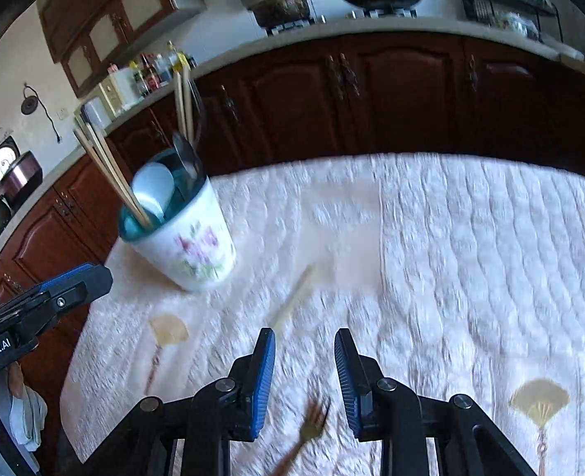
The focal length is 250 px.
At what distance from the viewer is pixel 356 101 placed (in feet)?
2.44

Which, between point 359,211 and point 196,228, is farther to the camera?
point 359,211

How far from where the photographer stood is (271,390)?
7.33 inches

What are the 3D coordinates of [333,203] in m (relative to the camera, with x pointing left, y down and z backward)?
(-0.049, -0.042, -0.301)

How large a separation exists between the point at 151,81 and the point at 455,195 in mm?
1524

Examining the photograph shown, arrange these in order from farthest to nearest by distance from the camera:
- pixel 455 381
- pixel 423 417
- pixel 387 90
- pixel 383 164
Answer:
pixel 387 90, pixel 383 164, pixel 455 381, pixel 423 417

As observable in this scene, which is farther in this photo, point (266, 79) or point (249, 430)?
point (266, 79)

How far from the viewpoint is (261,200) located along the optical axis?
13.29 inches

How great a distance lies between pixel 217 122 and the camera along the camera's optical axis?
0.93m

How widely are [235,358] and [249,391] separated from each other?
161 millimetres

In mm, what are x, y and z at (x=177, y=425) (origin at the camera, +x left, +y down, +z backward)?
(36, 56, -57)

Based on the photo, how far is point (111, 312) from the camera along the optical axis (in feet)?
1.01

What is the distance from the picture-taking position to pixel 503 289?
0.18 metres

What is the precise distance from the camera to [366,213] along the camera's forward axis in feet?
0.93

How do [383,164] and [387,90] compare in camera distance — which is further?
[387,90]

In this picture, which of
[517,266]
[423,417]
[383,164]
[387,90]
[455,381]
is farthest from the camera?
[387,90]

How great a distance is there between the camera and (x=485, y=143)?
0.67 meters

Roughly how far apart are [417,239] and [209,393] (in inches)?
9.70

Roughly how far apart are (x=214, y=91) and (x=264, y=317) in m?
0.91

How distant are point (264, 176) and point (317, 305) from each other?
19.4 centimetres

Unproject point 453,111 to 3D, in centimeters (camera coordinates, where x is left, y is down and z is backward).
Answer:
(-51.8, -44.1, -64.2)

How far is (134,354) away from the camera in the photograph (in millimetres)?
251

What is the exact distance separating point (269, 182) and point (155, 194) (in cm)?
15.0
